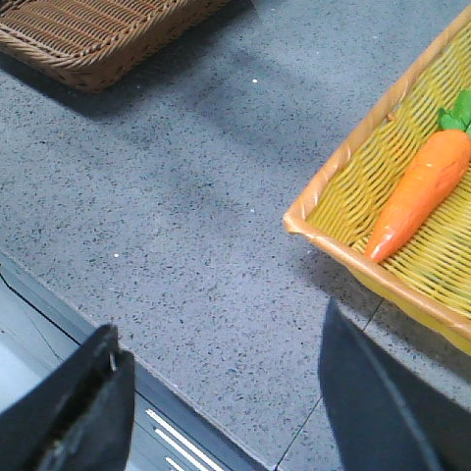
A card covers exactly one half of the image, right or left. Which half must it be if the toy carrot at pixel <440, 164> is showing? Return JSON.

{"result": "left"}

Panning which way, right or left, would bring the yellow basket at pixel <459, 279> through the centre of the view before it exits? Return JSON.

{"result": "right"}

